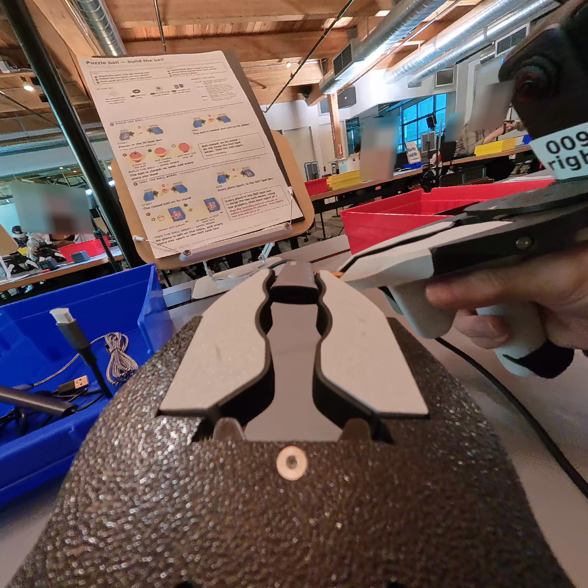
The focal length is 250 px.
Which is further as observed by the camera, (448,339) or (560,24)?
(448,339)

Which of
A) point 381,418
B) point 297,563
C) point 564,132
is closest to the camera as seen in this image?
point 297,563

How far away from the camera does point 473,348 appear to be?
231 mm

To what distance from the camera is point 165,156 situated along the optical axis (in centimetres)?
45.7

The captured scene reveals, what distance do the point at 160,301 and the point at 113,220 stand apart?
23.23 inches

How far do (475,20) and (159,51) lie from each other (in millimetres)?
5598

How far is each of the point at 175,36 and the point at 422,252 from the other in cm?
614.5

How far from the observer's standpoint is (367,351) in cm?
7.9

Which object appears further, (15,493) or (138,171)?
(138,171)

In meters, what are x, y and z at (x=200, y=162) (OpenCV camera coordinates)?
(-0.178, -0.250, 0.470)

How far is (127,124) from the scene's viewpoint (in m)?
0.455

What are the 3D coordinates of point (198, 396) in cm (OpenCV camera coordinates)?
(-2.5, 2.7, 6.6)

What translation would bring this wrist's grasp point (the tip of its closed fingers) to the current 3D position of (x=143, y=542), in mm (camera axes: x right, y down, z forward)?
(-24, 50, -104)

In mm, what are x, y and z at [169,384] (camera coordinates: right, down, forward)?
(-35, 25, 68)

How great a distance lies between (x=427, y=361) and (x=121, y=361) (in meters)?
0.363

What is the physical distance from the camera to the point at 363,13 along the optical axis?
12.760 feet

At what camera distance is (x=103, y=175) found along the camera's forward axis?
0.708 meters

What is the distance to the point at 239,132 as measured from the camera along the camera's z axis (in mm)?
503

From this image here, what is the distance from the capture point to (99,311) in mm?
401

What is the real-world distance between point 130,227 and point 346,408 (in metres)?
0.483

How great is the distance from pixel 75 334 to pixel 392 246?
218 millimetres

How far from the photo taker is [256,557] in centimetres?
3.8

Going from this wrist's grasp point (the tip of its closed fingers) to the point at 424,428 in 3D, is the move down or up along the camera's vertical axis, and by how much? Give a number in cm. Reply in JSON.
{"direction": "down", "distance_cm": 4.3}

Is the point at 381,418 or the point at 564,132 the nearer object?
the point at 381,418

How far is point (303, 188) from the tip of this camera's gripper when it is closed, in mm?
434

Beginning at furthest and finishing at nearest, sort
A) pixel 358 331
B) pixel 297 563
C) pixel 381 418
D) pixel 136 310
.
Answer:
pixel 136 310, pixel 358 331, pixel 381 418, pixel 297 563

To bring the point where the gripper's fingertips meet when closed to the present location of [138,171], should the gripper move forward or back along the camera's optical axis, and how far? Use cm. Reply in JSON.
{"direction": "forward", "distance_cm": 29.7}
